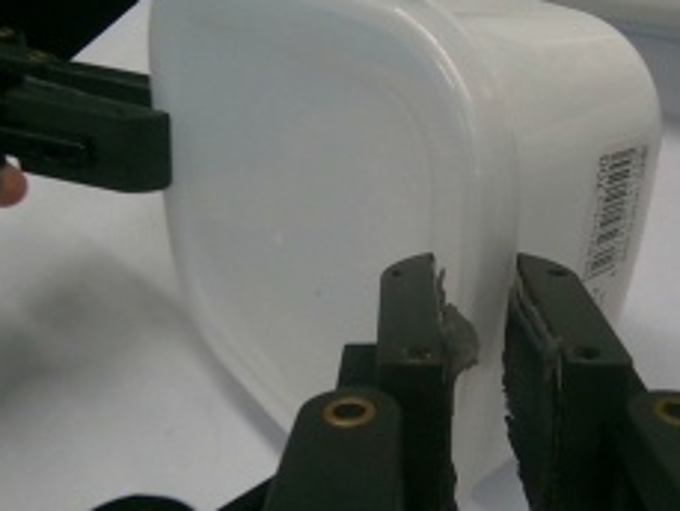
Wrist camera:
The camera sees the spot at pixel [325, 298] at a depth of 16.4 cm.
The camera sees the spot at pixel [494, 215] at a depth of 9.7 cm.
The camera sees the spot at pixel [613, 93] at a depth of 11.6 cm.
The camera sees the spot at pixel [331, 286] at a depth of 16.1 cm.
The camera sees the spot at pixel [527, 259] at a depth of 9.7 cm.
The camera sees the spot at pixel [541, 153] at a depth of 10.1 cm.
